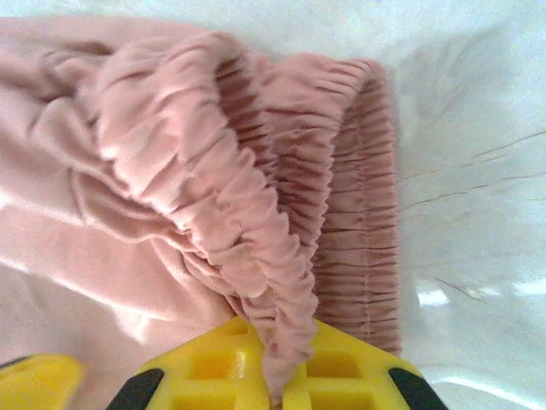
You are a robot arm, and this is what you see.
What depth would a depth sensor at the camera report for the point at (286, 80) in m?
0.091 m
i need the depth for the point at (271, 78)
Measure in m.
0.092 m
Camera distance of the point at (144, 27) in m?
0.122 m
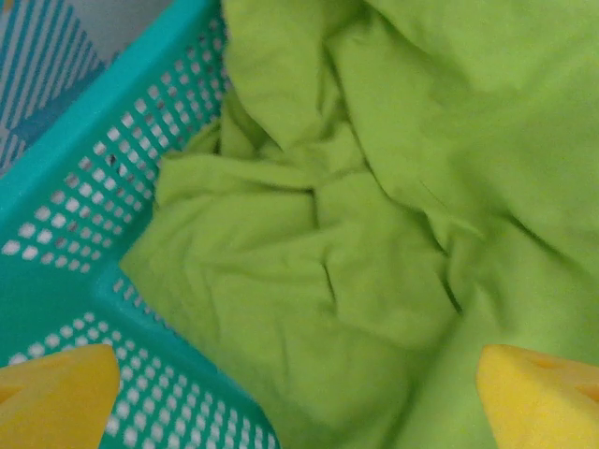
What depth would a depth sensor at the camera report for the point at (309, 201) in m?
0.251 m
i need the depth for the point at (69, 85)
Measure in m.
0.280 m
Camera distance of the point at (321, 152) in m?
0.247 m
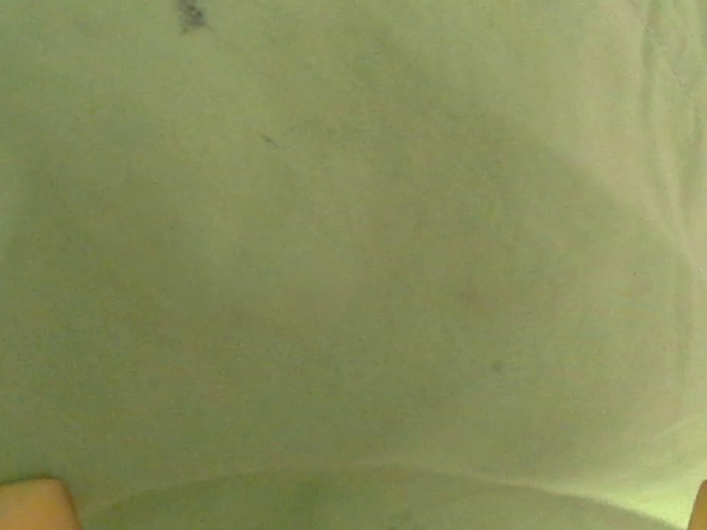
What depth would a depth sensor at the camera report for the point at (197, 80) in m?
0.099 m
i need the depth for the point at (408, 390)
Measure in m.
0.117 m
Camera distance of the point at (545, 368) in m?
0.132 m
